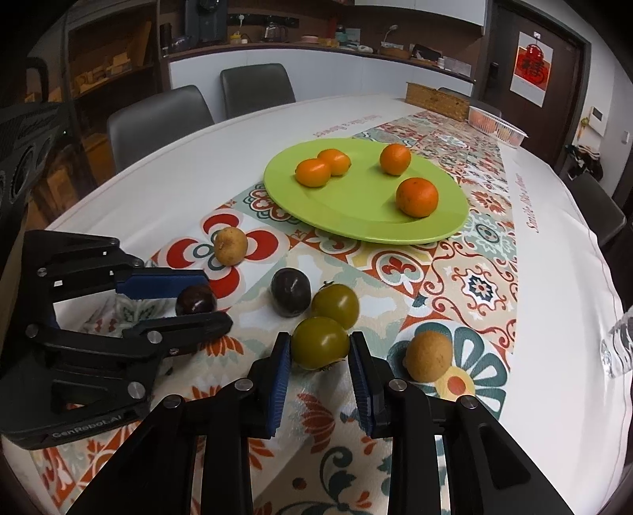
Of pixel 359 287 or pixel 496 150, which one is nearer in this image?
pixel 359 287

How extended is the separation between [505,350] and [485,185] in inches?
11.54

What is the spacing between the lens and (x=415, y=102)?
0.749 m

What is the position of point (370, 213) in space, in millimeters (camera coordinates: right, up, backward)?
(46, 54, -216)

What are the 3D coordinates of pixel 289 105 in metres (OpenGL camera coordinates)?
(-0.087, 0.462, -0.557)

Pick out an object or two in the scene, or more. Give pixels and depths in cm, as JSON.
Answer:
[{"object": "tan fruit", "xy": [428, 355], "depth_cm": 11.4}, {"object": "green fruit", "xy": [321, 343], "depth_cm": 10.4}]

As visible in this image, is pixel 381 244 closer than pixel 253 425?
No

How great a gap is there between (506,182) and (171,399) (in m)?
0.529

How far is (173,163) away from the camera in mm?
310

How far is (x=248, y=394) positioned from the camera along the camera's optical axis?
0.238 feet

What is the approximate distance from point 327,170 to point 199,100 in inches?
30.87

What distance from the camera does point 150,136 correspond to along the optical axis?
1.855 feet

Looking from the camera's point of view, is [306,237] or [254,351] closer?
[254,351]

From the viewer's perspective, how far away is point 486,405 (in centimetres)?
11.1

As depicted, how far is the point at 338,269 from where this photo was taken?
7.01 inches

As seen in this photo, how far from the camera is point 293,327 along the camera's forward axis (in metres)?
0.146

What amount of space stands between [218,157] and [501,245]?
0.390 meters

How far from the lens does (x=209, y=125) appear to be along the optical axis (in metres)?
0.691
